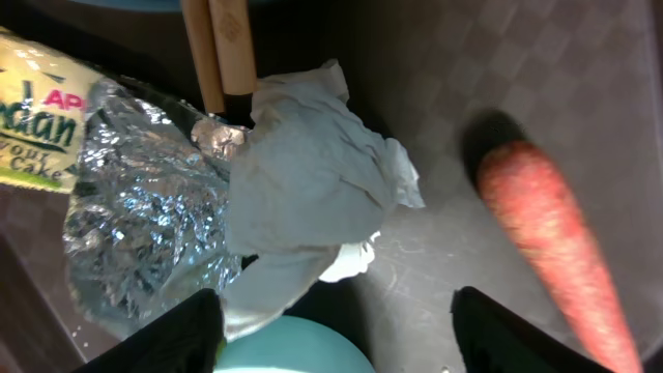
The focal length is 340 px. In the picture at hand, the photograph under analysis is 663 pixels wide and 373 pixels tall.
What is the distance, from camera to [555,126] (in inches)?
5.38

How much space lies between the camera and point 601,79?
133 mm

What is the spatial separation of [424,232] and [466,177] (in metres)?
0.03

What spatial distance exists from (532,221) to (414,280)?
5.5 centimetres

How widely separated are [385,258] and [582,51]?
0.11m

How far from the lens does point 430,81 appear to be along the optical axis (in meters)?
0.13

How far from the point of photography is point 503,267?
15.0 centimetres

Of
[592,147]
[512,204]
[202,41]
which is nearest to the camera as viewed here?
[202,41]

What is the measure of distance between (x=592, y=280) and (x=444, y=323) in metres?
0.06

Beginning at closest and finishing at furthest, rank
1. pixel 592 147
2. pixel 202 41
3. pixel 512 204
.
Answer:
pixel 202 41, pixel 512 204, pixel 592 147

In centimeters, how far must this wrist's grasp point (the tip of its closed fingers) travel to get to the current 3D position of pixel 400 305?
6.8

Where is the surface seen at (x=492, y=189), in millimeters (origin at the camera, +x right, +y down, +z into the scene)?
(57, 1, 122)

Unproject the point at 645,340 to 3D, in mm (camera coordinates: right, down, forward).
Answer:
(152, 75, 163)

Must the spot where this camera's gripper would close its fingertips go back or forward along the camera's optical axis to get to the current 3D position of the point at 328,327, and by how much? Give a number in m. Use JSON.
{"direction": "forward", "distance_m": 0.049}

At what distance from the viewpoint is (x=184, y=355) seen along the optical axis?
0.08m

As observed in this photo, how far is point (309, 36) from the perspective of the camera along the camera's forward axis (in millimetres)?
125

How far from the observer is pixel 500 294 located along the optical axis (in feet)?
0.50

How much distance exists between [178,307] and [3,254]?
0.382 ft

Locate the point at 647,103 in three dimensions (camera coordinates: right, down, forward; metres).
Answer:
(0.128, -0.034, 0.136)

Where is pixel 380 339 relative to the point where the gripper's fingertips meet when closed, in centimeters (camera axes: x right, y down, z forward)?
(2.3, 3.7, 6.1)

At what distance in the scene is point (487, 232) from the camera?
0.15 meters

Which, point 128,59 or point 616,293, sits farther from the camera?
point 616,293

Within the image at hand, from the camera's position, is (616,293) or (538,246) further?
(616,293)

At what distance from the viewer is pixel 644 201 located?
0.15m

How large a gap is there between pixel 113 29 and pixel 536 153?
6.20 inches

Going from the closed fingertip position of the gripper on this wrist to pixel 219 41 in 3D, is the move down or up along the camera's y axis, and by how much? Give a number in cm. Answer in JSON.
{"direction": "up", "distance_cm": 6.5}

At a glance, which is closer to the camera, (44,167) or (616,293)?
(44,167)
